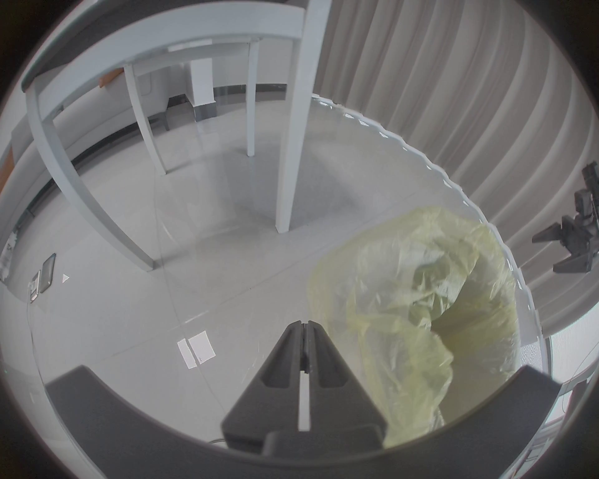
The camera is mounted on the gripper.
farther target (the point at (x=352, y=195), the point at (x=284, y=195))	The point at (x=352, y=195)
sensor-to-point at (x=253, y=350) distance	25cm
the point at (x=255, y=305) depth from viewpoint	30cm
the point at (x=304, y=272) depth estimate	35cm
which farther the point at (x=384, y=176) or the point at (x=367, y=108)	The point at (x=367, y=108)
